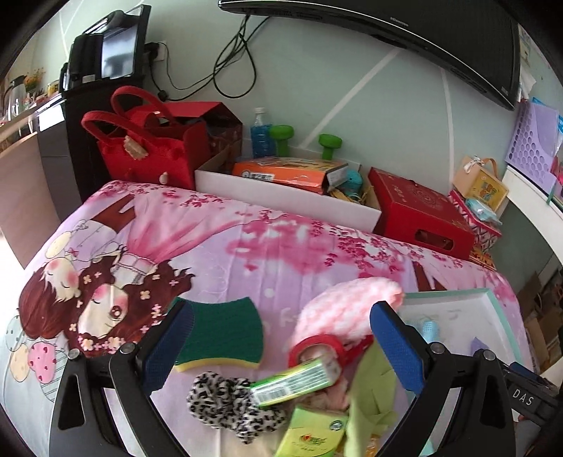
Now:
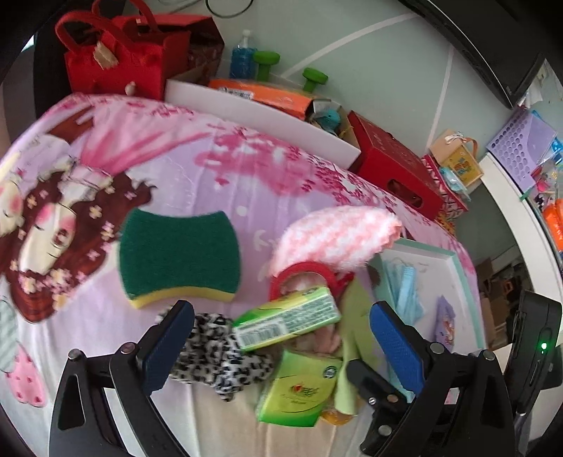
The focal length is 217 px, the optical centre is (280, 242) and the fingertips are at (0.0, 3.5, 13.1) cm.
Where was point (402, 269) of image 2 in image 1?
[422, 325]
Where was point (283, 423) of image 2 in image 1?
out of view
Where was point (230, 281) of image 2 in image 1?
[254, 354]
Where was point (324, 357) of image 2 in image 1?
[332, 413]
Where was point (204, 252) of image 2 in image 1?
[233, 331]
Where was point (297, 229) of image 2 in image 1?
[311, 308]
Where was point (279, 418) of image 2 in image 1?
out of view
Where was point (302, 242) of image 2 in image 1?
[314, 319]
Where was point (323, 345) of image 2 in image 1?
[335, 403]
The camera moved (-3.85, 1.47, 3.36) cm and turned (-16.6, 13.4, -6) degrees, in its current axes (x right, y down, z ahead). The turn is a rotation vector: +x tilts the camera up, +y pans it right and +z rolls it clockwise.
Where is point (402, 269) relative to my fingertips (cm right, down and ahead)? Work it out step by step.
In image 1: (422, 325)
Lens distortion: too large to triangulate
Depth by eye: about 25.4 cm
Right of the camera: about 16.2 cm
Down from the camera: about 3.7 cm
Offset = (right, down, depth) - fingertips = (16.2, 3.7, 25.4) - (0.0, 3.5, 13.1) = (16.2, 0.2, 12.3) cm
Between the fingers? no
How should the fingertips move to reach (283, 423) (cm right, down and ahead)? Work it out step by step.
In image 1: out of view, so can't triangulate
Depth by eye: about 11.8 cm
Right of the camera: about 0.2 cm
Down from the camera: about 13.3 cm
Offset = (right, down, depth) - fingertips = (0.2, 13.3, 11.8) - (0.0, 3.5, 13.1) = (0.2, 9.8, -1.3) cm
Between the fingers? no
